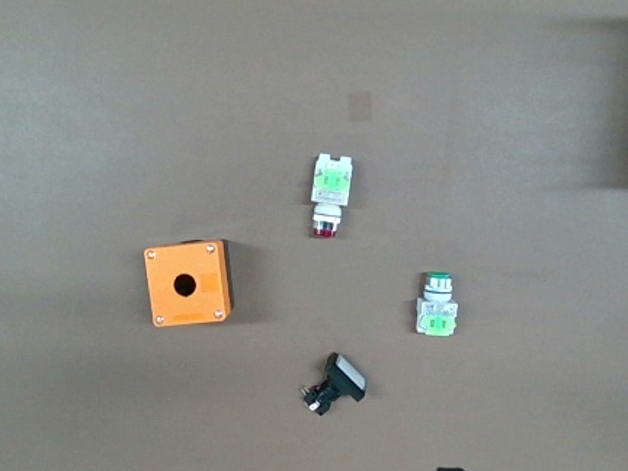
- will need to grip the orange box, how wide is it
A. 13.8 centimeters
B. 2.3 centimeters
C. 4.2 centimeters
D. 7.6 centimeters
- D. 7.6 centimeters
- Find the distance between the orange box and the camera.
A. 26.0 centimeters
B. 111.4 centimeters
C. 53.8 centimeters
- C. 53.8 centimeters
